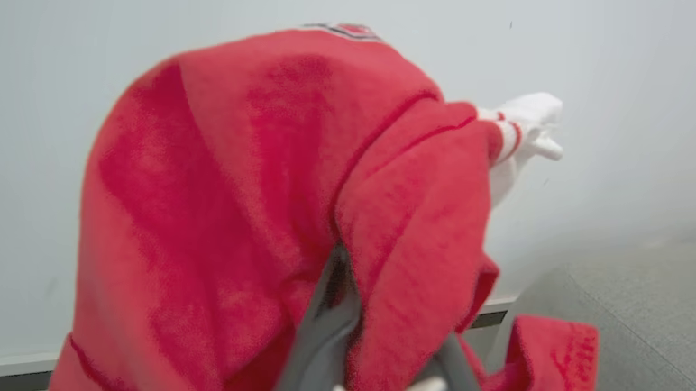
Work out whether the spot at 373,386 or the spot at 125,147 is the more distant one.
The spot at 125,147.

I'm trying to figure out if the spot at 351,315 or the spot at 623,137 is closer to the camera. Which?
The spot at 351,315.

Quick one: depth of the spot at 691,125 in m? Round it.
0.84 m.

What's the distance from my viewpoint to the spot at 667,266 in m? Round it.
0.55 m.

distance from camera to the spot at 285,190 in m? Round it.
0.10 m.

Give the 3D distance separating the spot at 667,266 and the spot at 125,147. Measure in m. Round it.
0.66 m.

